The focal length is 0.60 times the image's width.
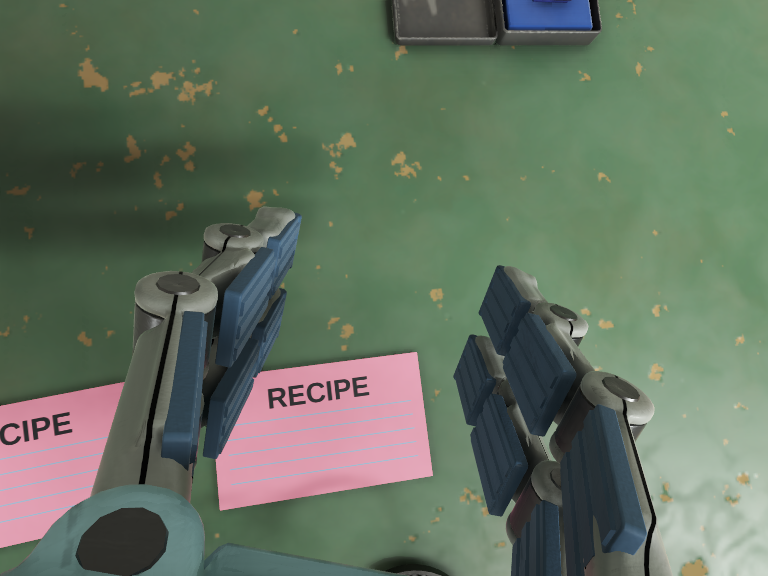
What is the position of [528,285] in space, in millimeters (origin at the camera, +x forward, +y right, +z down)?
(145, 45, -1)

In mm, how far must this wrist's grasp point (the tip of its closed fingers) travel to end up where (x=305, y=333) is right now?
152

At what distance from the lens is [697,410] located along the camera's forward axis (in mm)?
315

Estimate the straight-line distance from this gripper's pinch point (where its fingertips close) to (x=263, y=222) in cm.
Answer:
4.8

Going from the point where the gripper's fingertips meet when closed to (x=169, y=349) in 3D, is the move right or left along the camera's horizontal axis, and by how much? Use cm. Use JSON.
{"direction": "left", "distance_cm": 3.4}

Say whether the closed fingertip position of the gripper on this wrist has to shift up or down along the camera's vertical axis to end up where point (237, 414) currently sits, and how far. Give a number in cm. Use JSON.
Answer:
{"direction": "down", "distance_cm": 2.1}

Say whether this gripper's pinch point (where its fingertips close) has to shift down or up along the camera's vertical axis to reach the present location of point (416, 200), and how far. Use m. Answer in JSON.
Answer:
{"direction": "up", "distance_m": 0.070}

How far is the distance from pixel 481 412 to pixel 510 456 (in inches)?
1.29

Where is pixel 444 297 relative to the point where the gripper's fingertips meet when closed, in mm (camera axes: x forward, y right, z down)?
(157, 40, -6)

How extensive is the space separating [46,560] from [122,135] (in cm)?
30.9

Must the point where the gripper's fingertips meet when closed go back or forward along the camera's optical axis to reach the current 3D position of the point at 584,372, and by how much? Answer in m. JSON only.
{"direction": "back", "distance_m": 0.040}

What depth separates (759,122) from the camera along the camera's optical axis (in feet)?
1.146

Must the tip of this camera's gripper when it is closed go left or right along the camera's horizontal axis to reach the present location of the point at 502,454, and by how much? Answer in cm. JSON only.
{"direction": "right", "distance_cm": 3.1}

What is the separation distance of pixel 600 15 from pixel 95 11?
34.9cm

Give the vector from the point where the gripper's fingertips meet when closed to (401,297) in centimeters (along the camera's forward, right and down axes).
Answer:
(15.3, 1.2, -0.6)

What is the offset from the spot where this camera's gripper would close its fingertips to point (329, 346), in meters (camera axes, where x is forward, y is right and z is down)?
(0.144, -0.034, 0.024)

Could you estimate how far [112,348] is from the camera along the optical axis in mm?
278

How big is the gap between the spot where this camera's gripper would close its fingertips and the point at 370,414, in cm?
15.4

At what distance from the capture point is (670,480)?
12.09 inches

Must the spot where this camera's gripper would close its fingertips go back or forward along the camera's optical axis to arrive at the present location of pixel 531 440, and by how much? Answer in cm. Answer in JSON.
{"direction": "back", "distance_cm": 2.4}
